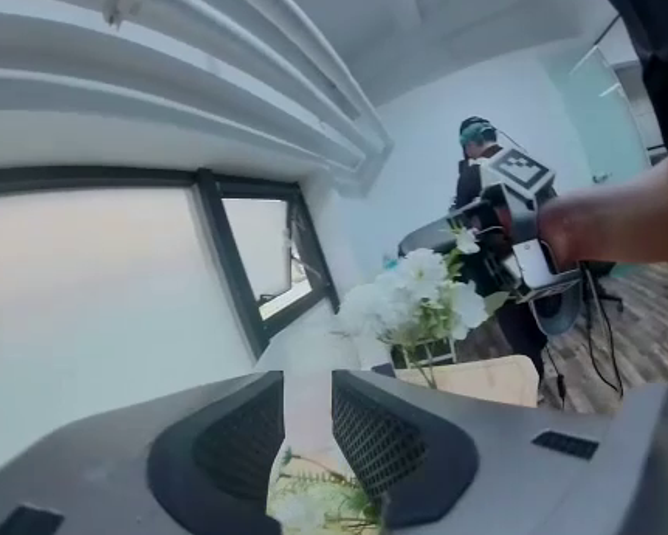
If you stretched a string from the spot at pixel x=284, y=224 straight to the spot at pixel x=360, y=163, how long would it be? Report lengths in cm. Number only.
115
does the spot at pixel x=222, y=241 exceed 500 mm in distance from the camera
yes
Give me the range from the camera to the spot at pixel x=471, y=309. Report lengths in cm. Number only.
21
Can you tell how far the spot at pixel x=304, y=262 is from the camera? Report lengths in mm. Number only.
1799
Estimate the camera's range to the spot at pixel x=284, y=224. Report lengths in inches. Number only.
68
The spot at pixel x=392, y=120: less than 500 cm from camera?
yes
